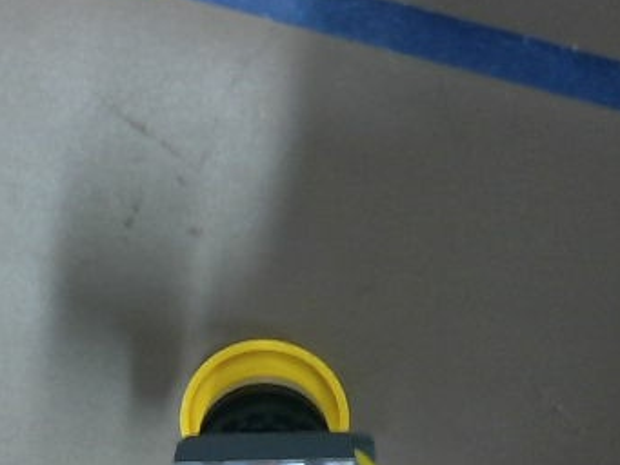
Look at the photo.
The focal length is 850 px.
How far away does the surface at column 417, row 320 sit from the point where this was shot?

7.7 inches

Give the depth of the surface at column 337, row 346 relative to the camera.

7.8 inches

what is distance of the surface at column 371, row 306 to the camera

7.7 inches

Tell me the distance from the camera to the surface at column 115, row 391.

7.9 inches

